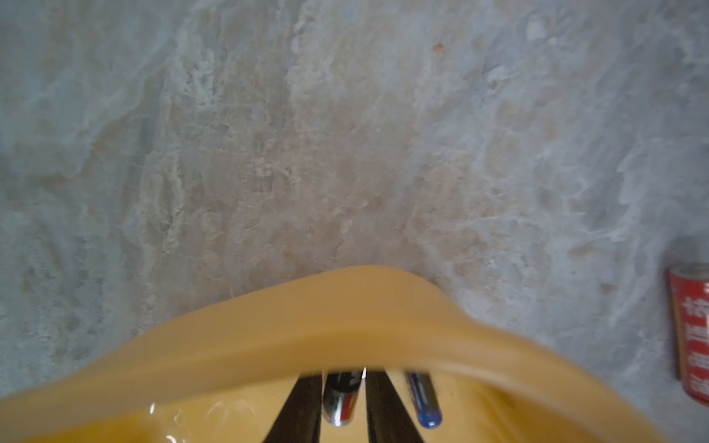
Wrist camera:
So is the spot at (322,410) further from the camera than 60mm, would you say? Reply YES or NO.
YES
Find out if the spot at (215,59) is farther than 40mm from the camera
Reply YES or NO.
YES
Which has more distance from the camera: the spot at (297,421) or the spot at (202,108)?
spot at (202,108)
